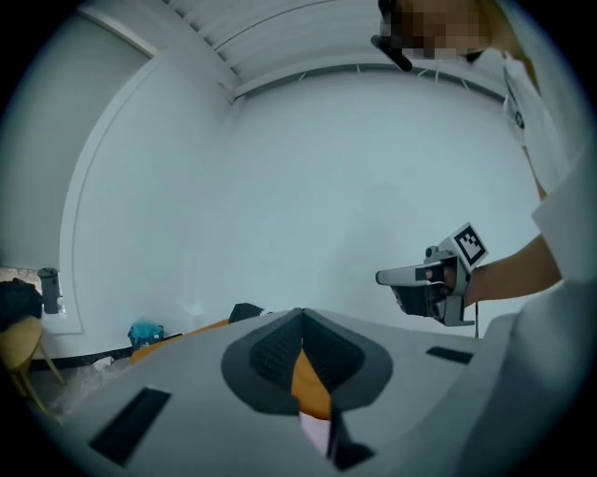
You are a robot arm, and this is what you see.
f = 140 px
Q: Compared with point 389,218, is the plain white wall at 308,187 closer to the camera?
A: No.
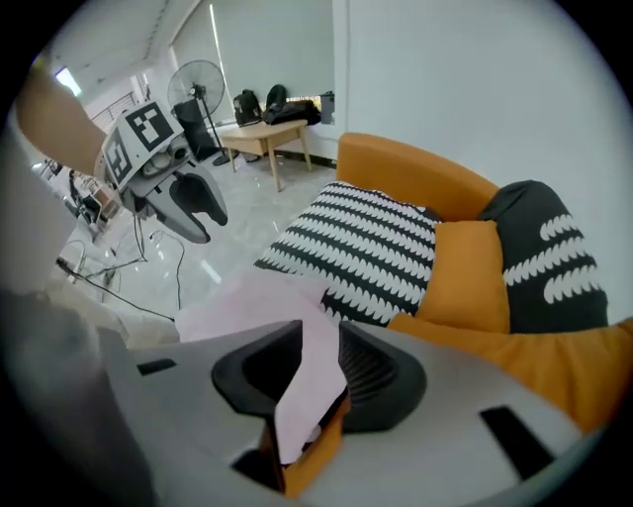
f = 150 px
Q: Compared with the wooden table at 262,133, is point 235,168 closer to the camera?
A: No.
